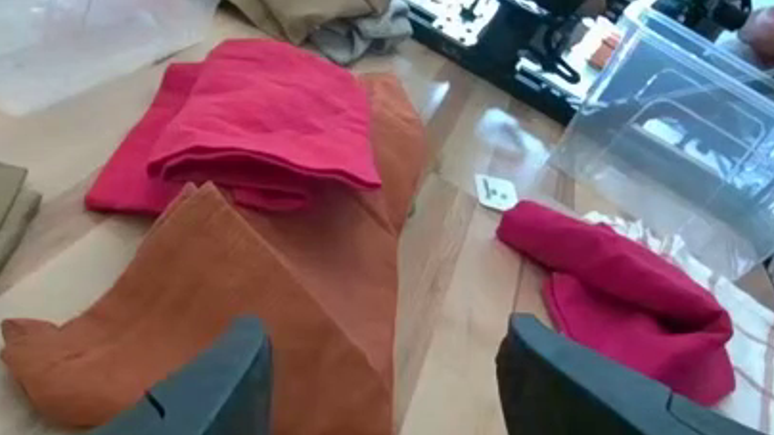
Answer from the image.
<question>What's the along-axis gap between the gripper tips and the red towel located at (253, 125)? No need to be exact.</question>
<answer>Approx. 9 inches</answer>
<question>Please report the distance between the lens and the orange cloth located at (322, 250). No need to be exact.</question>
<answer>Approx. 12 inches</answer>
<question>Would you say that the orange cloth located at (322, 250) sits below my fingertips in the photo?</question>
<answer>No</answer>
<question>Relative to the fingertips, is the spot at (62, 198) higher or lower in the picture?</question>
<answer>Higher</answer>
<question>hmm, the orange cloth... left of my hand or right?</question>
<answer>Left</answer>
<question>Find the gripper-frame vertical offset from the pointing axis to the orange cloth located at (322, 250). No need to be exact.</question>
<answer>2 inches down</answer>
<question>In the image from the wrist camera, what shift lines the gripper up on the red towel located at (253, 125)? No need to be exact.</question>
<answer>2 inches to the left / 0 inches up</answer>
